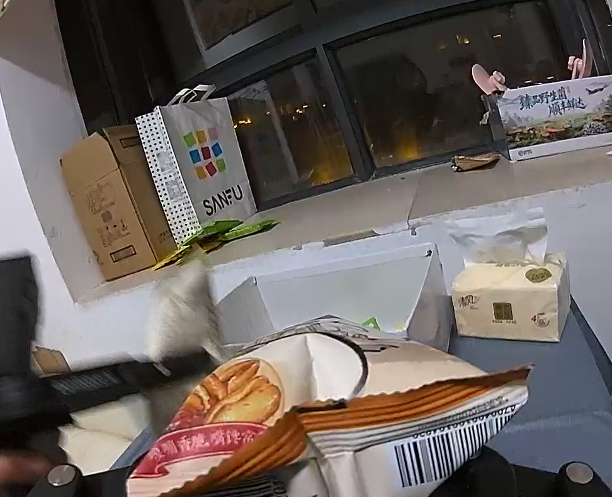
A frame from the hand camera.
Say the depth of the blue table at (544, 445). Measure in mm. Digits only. 245
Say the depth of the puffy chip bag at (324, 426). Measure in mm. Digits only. 64
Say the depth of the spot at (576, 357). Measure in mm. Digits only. 321
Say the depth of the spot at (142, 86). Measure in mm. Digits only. 1267
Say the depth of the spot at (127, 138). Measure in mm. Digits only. 913
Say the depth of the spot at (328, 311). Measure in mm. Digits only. 547
